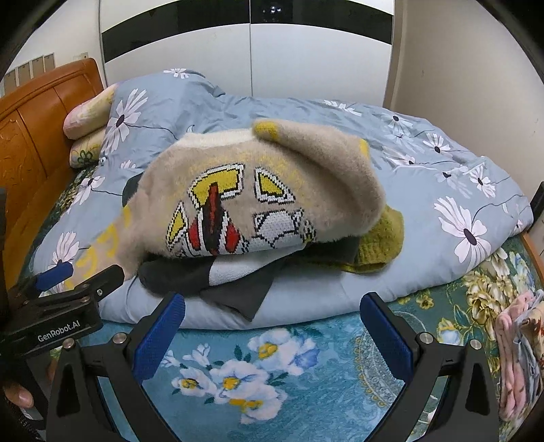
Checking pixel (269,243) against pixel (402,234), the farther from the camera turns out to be pixel (402,234).
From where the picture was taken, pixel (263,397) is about twenty-three centimetres away.
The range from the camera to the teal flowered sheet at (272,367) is twenty-six centimetres.
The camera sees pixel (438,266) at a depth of thirty centimetres.
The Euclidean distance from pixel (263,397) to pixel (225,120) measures eighty-four centimetres.
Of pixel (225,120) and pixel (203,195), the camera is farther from pixel (225,120).
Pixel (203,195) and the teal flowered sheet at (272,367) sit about twenty-five centimetres from each other.
